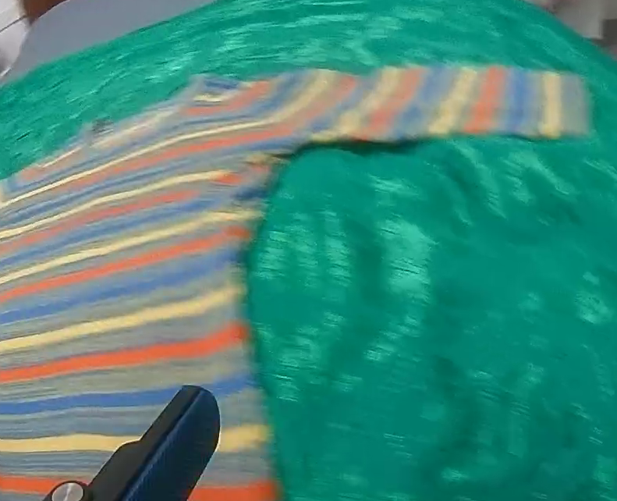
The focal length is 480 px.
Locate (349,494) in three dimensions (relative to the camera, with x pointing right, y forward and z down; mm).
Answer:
(13, 188, 105)

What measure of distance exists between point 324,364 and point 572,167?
0.207m

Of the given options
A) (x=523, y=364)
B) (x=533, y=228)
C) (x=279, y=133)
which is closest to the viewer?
(x=523, y=364)

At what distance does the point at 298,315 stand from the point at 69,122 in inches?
23.89

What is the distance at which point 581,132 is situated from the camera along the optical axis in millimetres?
311

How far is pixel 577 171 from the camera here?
0.277 meters

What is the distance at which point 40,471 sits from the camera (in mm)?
230

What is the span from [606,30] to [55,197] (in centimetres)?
233.1

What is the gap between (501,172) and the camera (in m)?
0.304

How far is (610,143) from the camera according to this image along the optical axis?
0.288 m

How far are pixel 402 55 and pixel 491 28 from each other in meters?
0.119

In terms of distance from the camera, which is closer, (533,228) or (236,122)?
(533,228)

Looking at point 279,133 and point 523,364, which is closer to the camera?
point 523,364

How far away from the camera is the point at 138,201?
1.318 ft

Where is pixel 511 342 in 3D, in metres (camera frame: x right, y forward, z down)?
(0.096, 0.212, 0.045)

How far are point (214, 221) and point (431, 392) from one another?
0.200 meters

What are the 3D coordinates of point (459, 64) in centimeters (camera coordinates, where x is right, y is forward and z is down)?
(14.3, 43.4, -18.7)

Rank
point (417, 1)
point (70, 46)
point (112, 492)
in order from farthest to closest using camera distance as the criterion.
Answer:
1. point (70, 46)
2. point (417, 1)
3. point (112, 492)

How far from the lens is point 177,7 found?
126.7 cm

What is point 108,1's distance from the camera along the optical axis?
4.886 feet

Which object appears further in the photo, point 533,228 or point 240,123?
point 240,123

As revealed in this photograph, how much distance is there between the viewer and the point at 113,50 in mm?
1003

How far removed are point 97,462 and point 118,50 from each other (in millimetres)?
994
